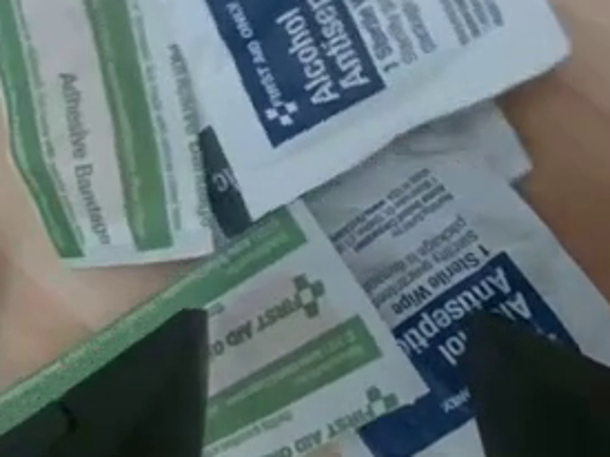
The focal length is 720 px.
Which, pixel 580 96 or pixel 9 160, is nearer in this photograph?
pixel 580 96

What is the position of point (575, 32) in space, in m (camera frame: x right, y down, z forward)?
(0.037, -0.027, 0.099)

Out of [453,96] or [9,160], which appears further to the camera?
[9,160]

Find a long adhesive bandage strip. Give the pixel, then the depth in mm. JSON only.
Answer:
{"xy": [61, 61], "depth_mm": 119}

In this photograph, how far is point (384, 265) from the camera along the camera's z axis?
0.11 metres

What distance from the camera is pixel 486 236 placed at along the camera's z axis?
0.10 m

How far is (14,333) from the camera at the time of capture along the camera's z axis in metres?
0.13

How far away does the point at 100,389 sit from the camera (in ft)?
0.25

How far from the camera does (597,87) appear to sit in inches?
3.92

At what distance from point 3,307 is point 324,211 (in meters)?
0.06

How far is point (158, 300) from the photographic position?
4.79 inches

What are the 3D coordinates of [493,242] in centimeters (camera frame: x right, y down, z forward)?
(2.7, 0.2, 10.5)

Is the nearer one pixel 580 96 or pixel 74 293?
pixel 580 96

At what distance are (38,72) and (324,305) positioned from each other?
6.2cm

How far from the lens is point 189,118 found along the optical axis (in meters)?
0.11

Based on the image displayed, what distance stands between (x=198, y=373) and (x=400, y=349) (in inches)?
1.31

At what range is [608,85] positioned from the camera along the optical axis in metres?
0.10

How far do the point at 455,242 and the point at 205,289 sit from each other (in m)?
0.04

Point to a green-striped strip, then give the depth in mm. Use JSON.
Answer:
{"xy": [267, 340], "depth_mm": 117}
